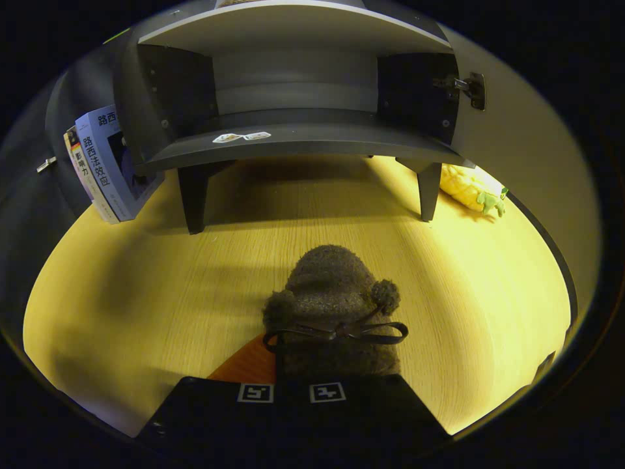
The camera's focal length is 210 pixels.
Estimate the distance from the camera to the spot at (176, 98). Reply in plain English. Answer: Maybe 0.190 m.
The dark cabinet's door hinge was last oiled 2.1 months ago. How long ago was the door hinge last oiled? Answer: It was last oiled 2.1 months ago.
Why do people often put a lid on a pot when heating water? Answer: A lid keeps the heat in, so the water boils sooner.
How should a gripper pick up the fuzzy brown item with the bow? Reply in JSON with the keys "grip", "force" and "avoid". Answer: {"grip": "close around the soft main body", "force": "gentle", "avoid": "pulling on the bow or the pom-poms"}
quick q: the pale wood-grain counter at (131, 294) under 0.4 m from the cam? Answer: yep
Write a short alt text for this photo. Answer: A wide-angle view of a fuzzy brown item with a bow on a pale wood-grain surface, in front of a dark open cabinet on legs.
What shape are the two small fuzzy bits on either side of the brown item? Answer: They are roundish, like little balls.
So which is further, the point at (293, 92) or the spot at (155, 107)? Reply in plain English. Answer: The point at (293, 92) lies farther out.
